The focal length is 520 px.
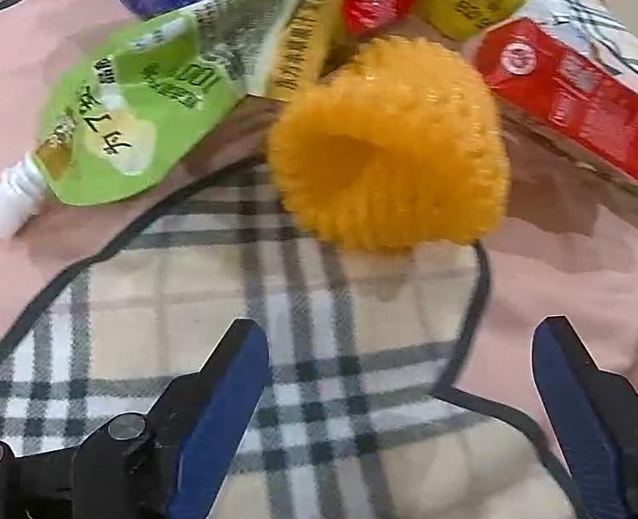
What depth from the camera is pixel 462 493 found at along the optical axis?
123mm

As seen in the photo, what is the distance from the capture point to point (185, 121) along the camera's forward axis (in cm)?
14.6

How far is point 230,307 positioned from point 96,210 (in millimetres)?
57

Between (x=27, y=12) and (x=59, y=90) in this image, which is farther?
(x=27, y=12)

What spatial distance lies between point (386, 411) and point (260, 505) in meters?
0.043

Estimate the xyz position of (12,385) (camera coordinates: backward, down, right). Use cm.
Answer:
(-12.2, 3.7, -8.5)

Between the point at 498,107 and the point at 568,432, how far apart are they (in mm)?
125

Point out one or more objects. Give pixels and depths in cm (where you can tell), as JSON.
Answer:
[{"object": "orange foam net", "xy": [391, 144]}, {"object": "green spout pouch", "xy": [161, 88], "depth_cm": 14.6}, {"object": "red carton", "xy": [576, 101], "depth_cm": 16.2}]

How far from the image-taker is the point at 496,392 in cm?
14.2

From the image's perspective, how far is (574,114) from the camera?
6.41 inches

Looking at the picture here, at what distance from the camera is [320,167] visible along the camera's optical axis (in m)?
0.144

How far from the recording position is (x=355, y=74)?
0.135m

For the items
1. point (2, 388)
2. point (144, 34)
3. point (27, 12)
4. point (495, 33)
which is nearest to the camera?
point (2, 388)

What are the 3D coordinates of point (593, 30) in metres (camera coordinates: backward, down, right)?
(-0.301, -0.160, 0.192)

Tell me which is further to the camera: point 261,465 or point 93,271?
point 93,271

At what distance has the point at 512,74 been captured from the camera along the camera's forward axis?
15.8 cm

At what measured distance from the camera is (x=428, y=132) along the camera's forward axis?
0.406 feet

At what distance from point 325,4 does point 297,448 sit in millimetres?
129
